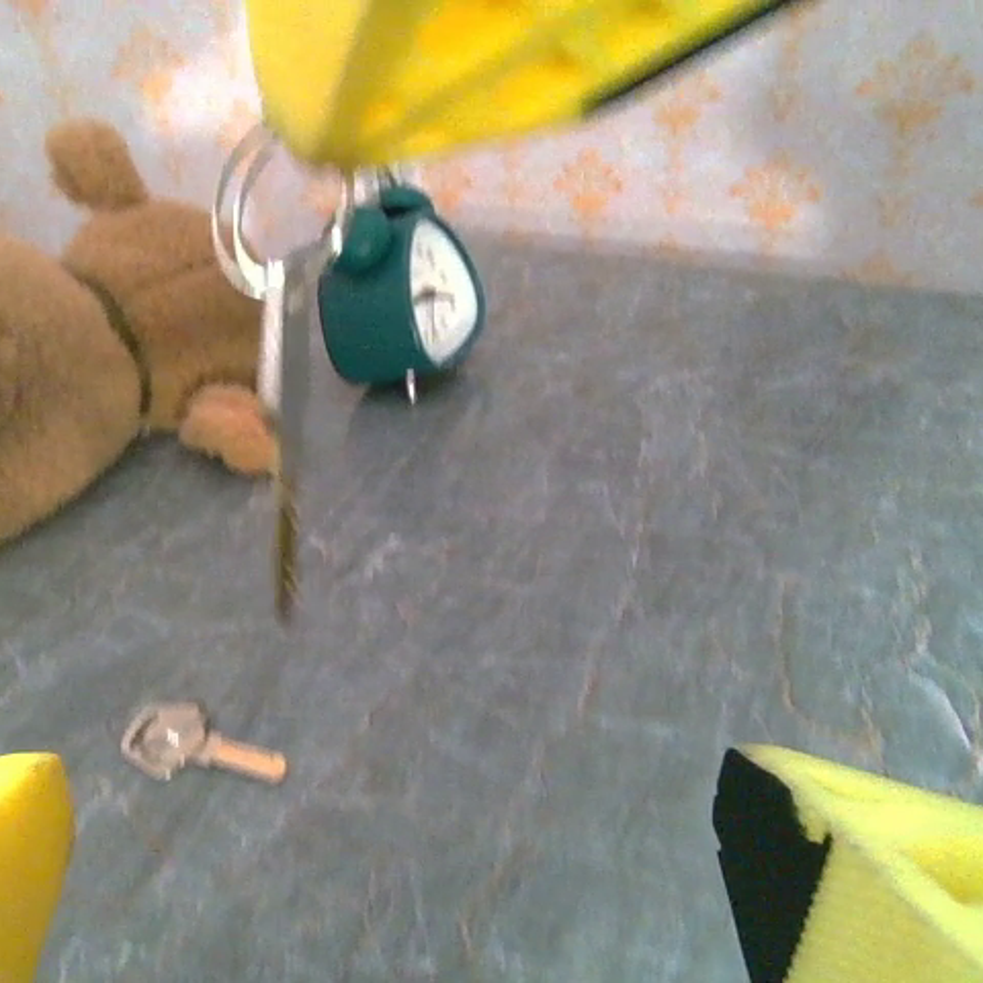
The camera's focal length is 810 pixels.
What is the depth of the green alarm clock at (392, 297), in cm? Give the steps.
Real size ≈ 8.4 cm
Endpoints: (344, 231), (445, 370)
Size in the image = √((445 - 344)² + (370 - 231)²) = 172 px
Depth = focal length × real size / size in the image = 810 × 8.4 / 172 = 39.6 cm
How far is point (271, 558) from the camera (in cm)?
31.5
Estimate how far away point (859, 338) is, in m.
0.407
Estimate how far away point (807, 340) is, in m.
0.415
